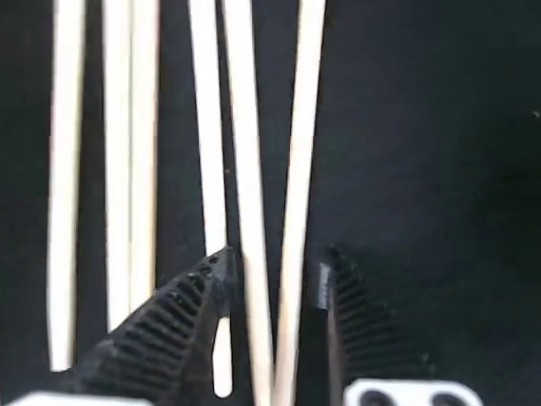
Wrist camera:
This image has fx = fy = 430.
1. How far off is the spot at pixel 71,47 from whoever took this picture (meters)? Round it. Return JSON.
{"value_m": 0.11}
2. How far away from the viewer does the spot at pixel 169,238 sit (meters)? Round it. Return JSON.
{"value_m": 0.13}
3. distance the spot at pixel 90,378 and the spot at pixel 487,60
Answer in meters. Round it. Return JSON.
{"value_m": 0.12}
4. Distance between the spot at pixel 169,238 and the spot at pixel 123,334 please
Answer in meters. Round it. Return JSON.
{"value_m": 0.04}
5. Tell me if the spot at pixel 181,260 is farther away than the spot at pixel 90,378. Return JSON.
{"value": true}
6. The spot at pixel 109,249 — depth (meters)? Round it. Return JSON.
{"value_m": 0.13}
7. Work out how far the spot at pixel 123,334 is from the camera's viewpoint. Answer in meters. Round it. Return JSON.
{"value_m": 0.09}
